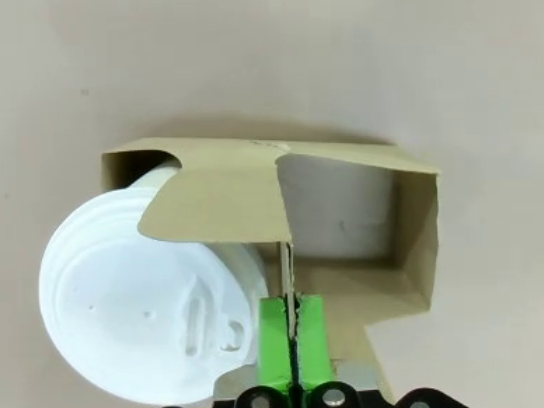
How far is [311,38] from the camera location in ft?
1.112

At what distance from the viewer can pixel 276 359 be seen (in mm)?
132

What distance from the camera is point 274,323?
147mm

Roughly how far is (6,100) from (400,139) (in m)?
0.291

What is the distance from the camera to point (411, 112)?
0.351 meters

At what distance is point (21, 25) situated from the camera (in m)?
0.328

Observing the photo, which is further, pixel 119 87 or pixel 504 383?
pixel 504 383

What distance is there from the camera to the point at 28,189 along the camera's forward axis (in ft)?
1.149

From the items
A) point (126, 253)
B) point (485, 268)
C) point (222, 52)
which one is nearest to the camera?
point (126, 253)

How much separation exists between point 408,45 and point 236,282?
9.16 inches

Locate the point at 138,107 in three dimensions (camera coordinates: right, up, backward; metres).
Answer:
(-0.093, 0.068, -0.343)

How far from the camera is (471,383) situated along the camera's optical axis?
392 millimetres

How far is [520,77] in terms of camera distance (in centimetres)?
34.8

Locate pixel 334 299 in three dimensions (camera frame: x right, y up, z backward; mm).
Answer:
(42, -64, -337)

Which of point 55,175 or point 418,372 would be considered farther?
point 418,372

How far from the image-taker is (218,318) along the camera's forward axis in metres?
0.199

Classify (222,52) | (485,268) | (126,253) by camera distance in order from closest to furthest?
1. (126,253)
2. (222,52)
3. (485,268)

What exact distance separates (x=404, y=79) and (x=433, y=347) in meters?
0.210

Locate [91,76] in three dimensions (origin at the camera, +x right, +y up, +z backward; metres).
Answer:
(-0.127, 0.091, -0.338)

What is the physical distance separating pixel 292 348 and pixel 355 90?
0.247 meters

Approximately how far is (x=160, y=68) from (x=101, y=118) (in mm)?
55

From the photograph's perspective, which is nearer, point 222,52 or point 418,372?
point 222,52

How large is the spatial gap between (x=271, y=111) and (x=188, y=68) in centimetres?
6.5
